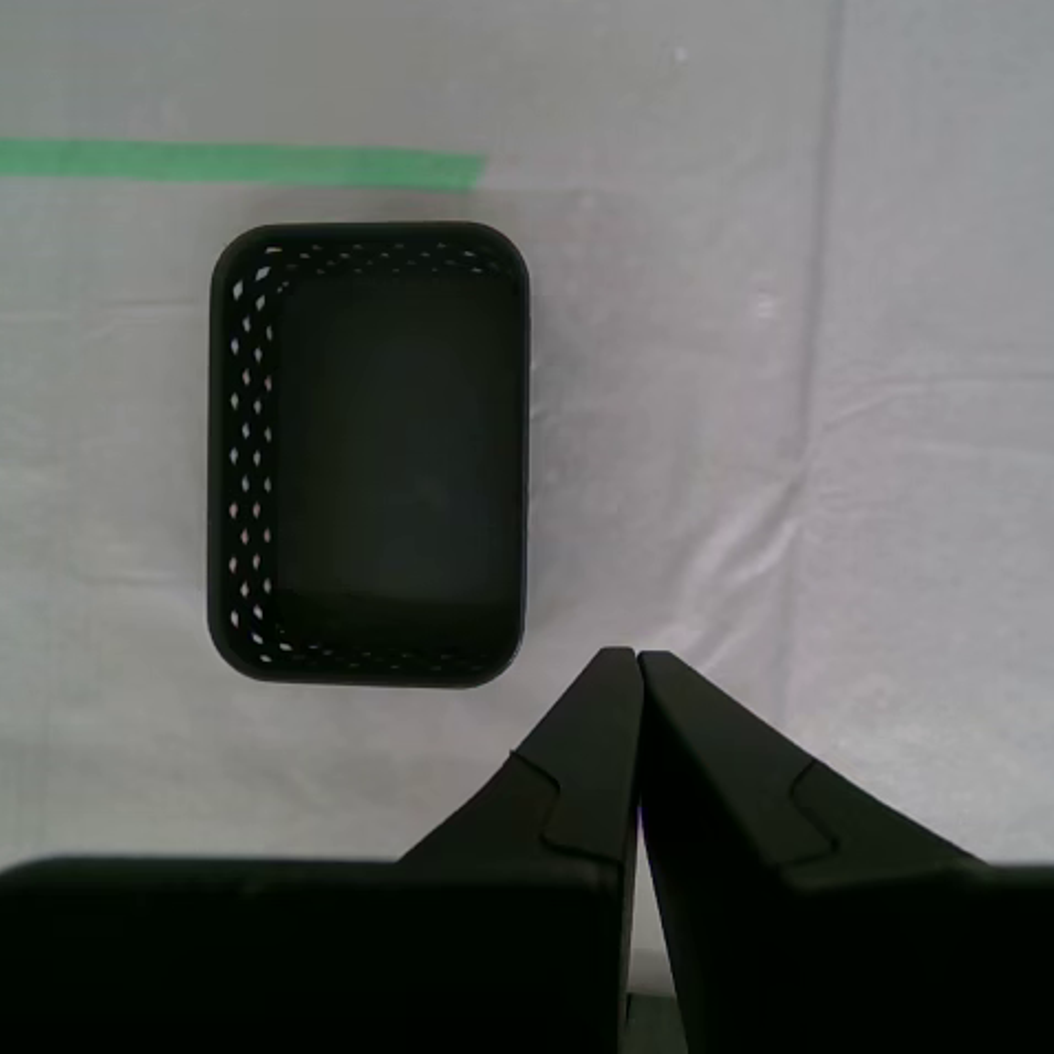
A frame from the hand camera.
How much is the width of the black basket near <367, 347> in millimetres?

141

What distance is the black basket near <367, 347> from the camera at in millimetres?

418

